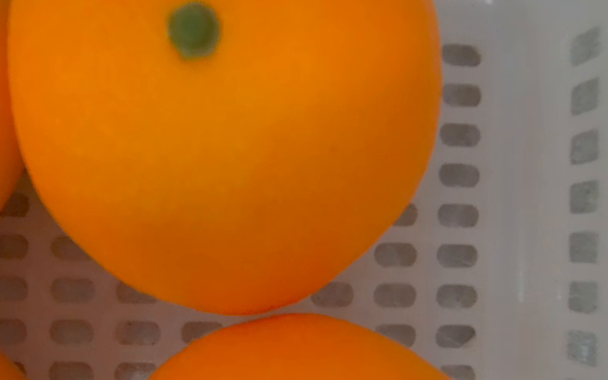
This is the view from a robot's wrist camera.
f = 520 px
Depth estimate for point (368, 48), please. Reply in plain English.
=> In this image, the depth of point (368, 48) is roughly 0.076 m.
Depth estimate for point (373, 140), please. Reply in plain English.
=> In this image, the depth of point (373, 140) is roughly 0.078 m.
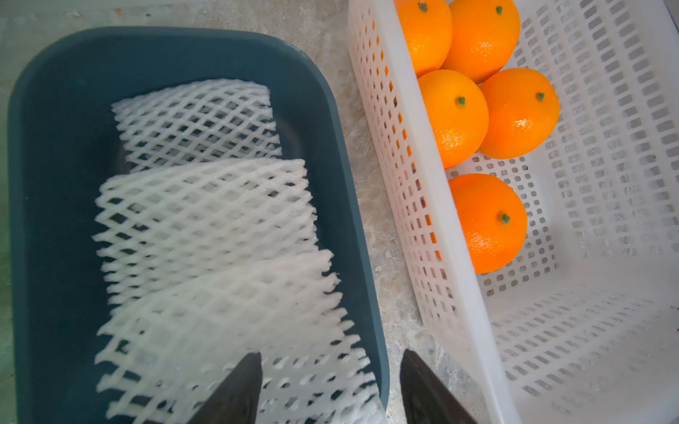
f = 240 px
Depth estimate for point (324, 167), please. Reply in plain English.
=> In this image, the depth of point (324, 167) is roughly 0.172 m.
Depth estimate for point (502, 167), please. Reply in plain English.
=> In this image, the depth of point (502, 167) is roughly 0.252 m.
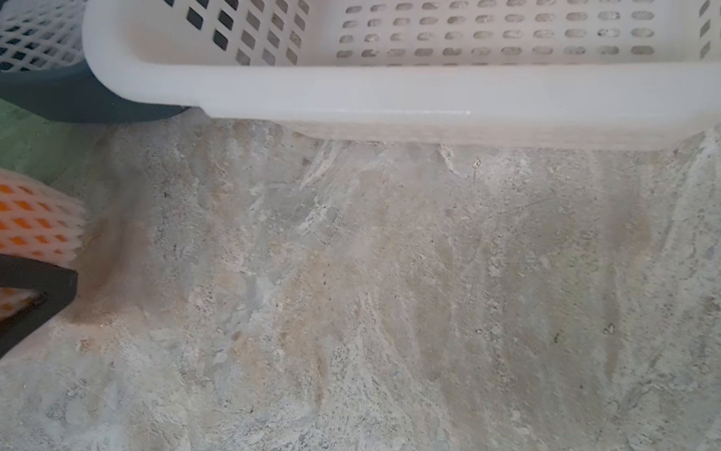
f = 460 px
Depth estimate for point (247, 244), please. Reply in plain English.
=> In this image, the depth of point (247, 244) is roughly 0.263 m.
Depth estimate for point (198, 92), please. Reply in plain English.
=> In this image, the depth of point (198, 92) is roughly 0.158 m.
